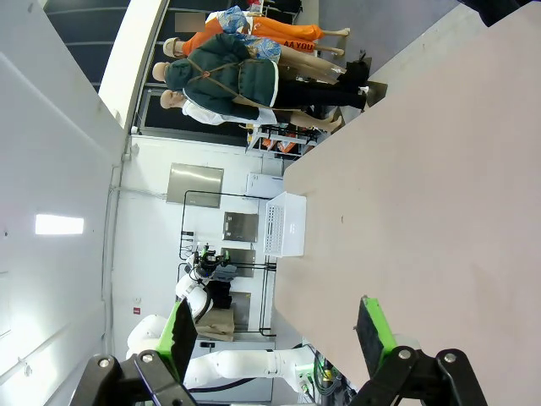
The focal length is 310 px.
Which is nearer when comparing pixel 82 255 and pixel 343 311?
pixel 343 311

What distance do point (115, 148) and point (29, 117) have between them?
2.098m

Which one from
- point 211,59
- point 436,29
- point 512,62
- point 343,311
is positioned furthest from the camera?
point 211,59

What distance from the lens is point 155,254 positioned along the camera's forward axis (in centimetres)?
400.9

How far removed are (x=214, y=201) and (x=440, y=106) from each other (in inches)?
156.75

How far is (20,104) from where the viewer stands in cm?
151.5

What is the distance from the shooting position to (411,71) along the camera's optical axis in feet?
5.519

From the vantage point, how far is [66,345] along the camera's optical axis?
96.85 inches

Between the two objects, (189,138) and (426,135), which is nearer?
(426,135)

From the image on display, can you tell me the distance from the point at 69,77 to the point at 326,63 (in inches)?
88.63

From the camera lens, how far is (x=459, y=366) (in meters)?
0.078

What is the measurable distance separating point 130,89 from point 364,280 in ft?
13.958

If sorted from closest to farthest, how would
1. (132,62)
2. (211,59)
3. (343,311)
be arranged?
(343,311)
(211,59)
(132,62)

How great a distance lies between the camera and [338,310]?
68.7 centimetres

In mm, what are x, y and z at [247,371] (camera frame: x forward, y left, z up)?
(972, 96, -558)

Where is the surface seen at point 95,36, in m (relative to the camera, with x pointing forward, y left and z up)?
(3.406, 2.613, 2.564)

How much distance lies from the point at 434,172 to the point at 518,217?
0.171 m

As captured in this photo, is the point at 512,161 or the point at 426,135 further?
the point at 426,135

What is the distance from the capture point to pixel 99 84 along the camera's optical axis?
345.6 cm

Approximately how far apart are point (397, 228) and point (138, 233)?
4.087 m

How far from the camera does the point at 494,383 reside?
0.825ft

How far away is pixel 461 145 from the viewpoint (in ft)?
1.189

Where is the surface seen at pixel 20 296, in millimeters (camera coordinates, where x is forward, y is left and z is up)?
(1727, 1980, -655)
